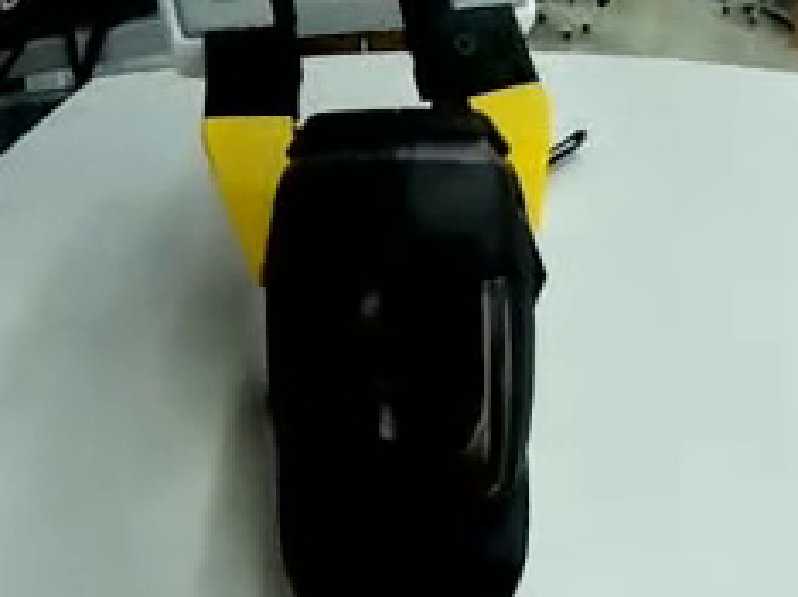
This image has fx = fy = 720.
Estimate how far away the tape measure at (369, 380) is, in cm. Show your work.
Real span ~ 4.3 cm
Opposite edges: (271, 380), (533, 380)
Span in pixels = 533 - 271 = 262 px
Depth = focal length * real span / span in pixels = 720 * 4.3 / 262 = 11.8 cm
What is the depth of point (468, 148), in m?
0.122
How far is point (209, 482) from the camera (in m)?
0.170
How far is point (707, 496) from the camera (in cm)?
16.5
